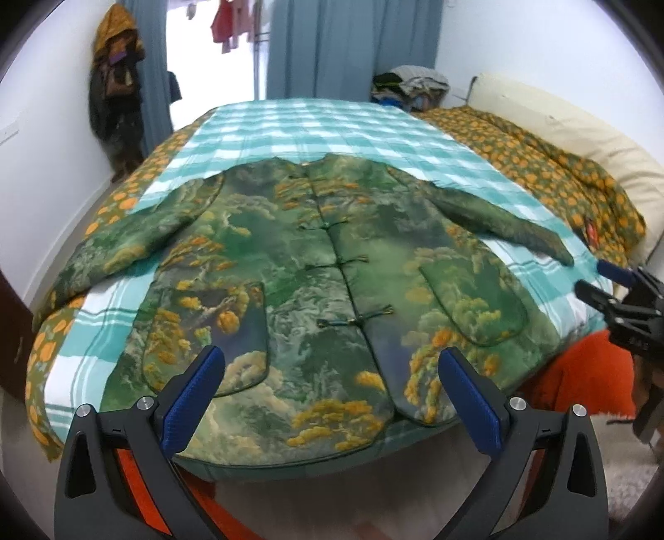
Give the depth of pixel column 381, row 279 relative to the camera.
30.9 cm
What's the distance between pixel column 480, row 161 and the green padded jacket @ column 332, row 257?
95.9 cm
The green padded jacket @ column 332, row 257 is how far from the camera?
34.1 cm
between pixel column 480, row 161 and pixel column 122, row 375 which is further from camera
pixel column 480, row 161
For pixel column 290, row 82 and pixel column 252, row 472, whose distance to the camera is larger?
pixel column 290, row 82
